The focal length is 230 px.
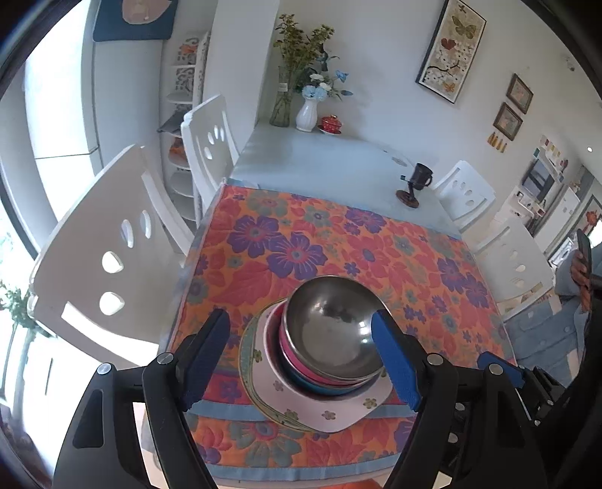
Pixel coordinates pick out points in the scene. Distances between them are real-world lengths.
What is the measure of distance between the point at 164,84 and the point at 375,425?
1407mm

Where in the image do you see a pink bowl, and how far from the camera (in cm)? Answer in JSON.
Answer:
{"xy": [292, 357], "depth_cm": 18.3}

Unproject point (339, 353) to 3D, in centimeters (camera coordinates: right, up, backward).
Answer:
(4.2, -10.5, -22.0)

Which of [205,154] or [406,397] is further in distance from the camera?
[205,154]

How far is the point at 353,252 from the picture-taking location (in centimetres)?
46.2

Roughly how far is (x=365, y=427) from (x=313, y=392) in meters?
0.14

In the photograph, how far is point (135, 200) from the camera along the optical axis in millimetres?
327

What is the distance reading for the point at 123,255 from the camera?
0.30 metres

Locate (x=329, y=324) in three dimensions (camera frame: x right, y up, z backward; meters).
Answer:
(0.033, -0.078, -0.234)

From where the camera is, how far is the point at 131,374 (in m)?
0.06

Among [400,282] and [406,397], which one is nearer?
[406,397]

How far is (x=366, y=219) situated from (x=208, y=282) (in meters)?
0.40

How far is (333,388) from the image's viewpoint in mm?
186

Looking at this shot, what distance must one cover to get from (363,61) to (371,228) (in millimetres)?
845

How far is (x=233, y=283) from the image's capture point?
351 millimetres

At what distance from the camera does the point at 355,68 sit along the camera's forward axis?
78.8cm

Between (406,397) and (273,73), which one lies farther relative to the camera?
(273,73)

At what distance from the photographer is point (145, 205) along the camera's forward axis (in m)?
0.36

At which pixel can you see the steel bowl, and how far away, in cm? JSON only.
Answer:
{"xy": [333, 331], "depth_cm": 23.2}
